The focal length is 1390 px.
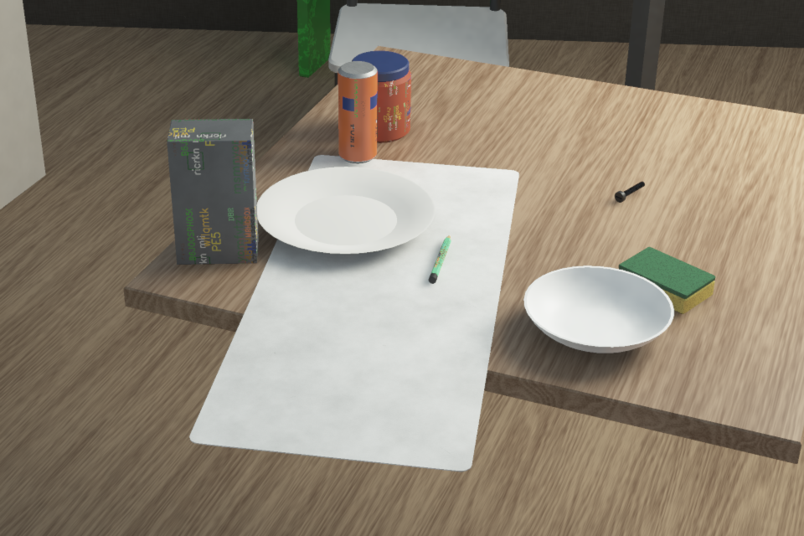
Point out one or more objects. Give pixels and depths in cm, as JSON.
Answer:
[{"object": "sponge", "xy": [672, 277], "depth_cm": 163.4}, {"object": "box", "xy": [213, 191], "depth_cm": 164.5}]

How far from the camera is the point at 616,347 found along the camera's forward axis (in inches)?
59.11

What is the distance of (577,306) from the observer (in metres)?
1.62

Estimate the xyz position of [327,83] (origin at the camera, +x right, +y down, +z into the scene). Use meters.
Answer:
(-0.234, -0.583, 4.381)

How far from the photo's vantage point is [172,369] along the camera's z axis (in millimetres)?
3049

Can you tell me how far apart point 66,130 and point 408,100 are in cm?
231.7

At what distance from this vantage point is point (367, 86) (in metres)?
1.87

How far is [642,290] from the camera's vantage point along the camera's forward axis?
1615 millimetres

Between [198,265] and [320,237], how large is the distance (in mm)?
159

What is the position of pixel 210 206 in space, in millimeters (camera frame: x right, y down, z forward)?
(-228, -73, 1655)

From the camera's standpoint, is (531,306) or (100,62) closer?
(531,306)

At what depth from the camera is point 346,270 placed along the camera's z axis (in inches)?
66.46

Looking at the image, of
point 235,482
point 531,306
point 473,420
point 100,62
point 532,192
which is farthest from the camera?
point 100,62

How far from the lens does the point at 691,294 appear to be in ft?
5.28

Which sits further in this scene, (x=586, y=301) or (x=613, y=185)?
(x=613, y=185)

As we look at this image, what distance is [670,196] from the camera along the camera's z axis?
1.86 m

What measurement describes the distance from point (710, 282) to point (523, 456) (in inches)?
48.74

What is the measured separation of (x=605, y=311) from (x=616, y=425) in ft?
4.39
